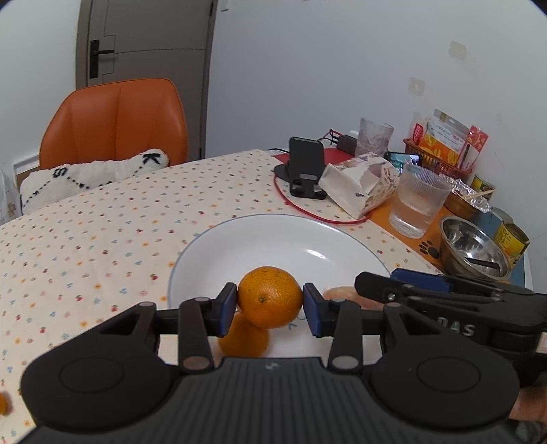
In this image, the depth of the white plate at (274, 236) is roughly 28.6 cm.
In this image, the depth of pixel (82, 74) is roughly 93.9 cm.
In this image, the depth of pixel (76, 232) is roughly 27.5 cm.
In this image, the depth of pixel (320, 37) is roughly 81.6 cm.
In this image, the depth of pixel (162, 286) is roughly 23.7 cm.
In this image, the depth of pixel (97, 269) is roughly 23.6 cm.
Of pixel (262, 101) and pixel (448, 250), the camera is farther from pixel (262, 101).
As the crow flies, the white plate at (274, 236) to pixel (97, 269) is 20.8 cm.
